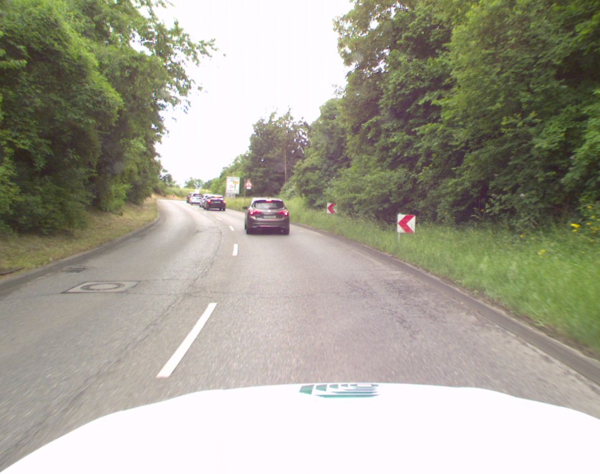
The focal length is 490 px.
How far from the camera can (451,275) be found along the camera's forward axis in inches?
317

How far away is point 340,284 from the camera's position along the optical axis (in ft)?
28.8

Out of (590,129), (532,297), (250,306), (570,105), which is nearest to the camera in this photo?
(532,297)

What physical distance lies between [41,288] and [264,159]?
6211 centimetres

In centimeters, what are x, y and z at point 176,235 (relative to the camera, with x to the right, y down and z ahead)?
(-468, -9, 1914)

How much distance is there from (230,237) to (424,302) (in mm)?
12431

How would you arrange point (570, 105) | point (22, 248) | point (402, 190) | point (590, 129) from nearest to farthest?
point (590, 129) < point (570, 105) < point (22, 248) < point (402, 190)

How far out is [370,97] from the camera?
2059 centimetres

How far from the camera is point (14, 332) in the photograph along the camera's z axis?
5.98 m

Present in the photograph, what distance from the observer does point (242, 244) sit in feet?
53.2

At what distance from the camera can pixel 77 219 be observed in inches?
622

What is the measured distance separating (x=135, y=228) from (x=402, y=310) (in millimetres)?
15455

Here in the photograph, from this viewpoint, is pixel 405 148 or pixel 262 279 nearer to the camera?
pixel 262 279

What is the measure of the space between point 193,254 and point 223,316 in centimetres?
720

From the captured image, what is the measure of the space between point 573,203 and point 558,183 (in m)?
0.56

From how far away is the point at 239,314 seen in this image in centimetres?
662

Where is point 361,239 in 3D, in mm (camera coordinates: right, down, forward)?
(1963, 46, 15198)

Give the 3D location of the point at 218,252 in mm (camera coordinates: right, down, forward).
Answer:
(-2271, 399, 14126)

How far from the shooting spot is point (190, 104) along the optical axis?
2063 cm

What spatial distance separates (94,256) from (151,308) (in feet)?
21.5

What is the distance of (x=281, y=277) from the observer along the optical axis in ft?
31.8

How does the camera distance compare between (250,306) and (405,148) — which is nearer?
(250,306)
